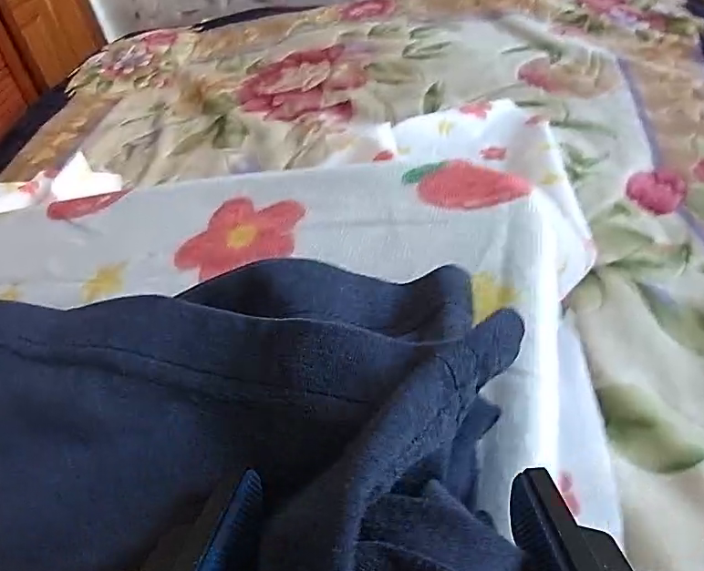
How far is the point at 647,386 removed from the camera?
46.4 cm

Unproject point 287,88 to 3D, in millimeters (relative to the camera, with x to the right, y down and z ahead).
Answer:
(-121, -364, 1013)

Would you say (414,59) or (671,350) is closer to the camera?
(671,350)

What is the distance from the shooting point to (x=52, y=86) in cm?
126.7

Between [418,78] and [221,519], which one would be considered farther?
[418,78]

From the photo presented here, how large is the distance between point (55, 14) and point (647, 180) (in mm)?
2106

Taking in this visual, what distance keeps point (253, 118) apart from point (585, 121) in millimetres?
546

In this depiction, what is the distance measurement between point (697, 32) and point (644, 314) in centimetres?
75.5

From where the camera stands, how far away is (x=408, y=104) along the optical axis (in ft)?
2.916

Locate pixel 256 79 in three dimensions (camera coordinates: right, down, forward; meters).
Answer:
(-0.190, -0.408, 1.071)

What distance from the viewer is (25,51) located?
1.165 metres

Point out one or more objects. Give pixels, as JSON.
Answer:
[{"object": "navy garment", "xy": [135, 421]}]

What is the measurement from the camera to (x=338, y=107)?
0.928m

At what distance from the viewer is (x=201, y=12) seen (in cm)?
199.2

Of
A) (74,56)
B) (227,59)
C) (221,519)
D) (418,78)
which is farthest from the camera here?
(74,56)

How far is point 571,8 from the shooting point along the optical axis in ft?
3.411

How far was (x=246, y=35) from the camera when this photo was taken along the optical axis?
126.7 centimetres

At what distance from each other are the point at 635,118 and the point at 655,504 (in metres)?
0.597
